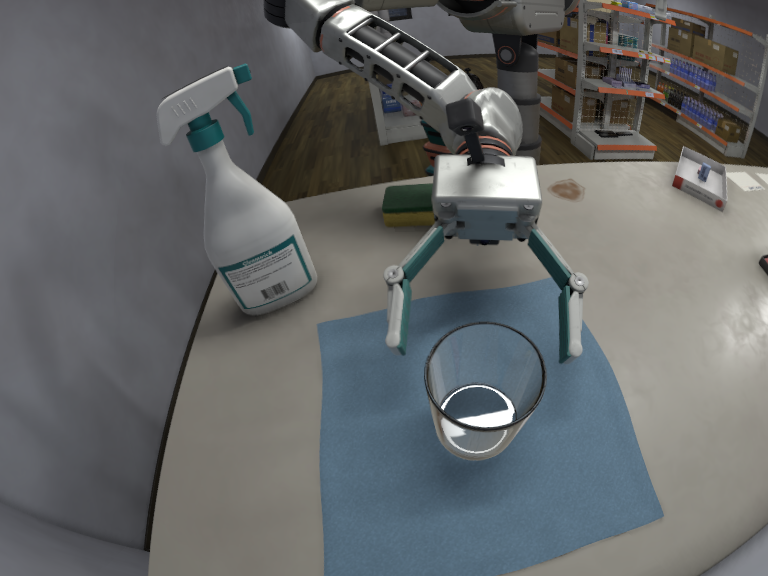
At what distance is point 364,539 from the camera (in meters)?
0.217

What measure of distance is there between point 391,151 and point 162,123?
107.10 inches

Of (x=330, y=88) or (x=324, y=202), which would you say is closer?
(x=324, y=202)

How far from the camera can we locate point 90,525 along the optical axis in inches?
24.92

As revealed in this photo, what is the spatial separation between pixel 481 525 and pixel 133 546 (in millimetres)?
1381

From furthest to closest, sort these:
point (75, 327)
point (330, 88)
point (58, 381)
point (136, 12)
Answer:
1. point (330, 88)
2. point (136, 12)
3. point (75, 327)
4. point (58, 381)

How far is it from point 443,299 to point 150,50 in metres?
1.988

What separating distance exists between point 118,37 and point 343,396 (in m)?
1.852

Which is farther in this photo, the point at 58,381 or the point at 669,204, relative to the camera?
the point at 58,381

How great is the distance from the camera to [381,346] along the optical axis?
13.52 inches

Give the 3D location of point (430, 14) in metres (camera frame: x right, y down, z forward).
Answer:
(0.873, -5.134, 4.993)

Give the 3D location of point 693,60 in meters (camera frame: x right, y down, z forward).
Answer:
(3.591, -2.640, 2.176)

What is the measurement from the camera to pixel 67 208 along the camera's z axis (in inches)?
32.24

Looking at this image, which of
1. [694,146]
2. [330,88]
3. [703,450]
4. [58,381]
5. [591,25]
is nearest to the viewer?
[703,450]

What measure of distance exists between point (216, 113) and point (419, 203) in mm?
2246

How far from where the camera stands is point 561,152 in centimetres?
240.8

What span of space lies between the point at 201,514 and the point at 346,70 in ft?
23.344

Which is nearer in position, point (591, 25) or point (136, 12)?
point (136, 12)

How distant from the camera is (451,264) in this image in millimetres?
410

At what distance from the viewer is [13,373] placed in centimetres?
54.1

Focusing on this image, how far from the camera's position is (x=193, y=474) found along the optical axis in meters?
0.267

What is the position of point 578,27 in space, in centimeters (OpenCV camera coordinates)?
(147.5, -197.6, 178.2)

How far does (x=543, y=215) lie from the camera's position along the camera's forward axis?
1.476 feet
